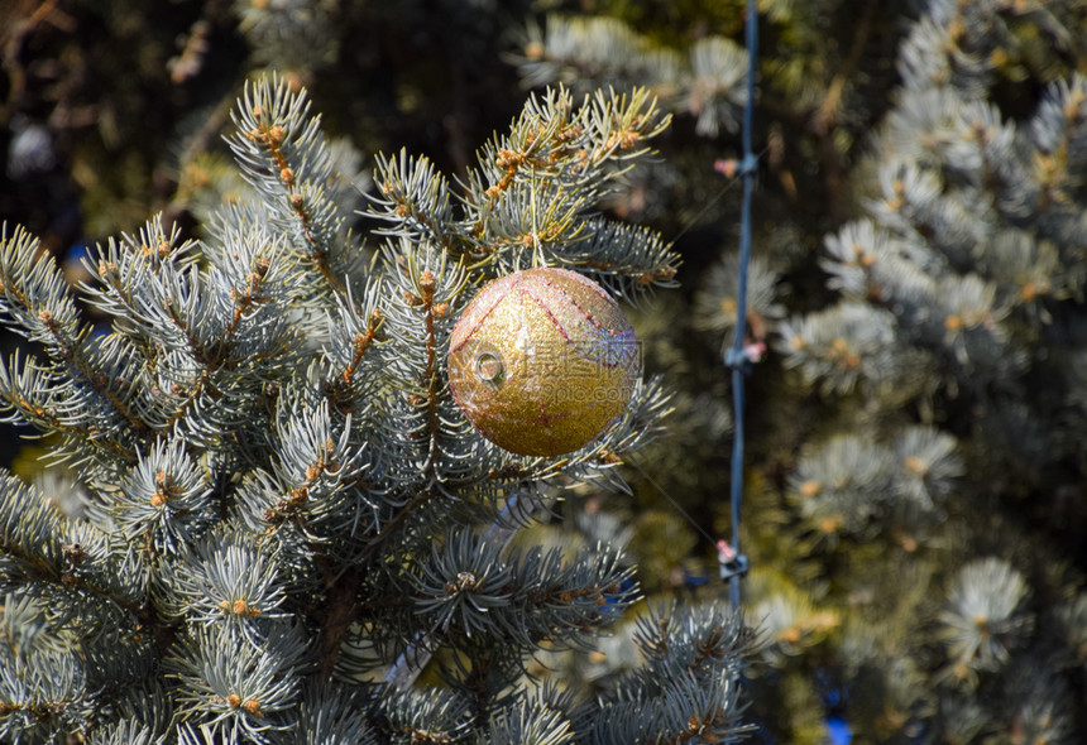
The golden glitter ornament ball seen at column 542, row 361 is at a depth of 65.7 cm.
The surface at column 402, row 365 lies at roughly 70.2 cm from the camera.
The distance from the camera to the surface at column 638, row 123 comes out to 75.8 cm.
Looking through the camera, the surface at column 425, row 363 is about 69.0 cm away.
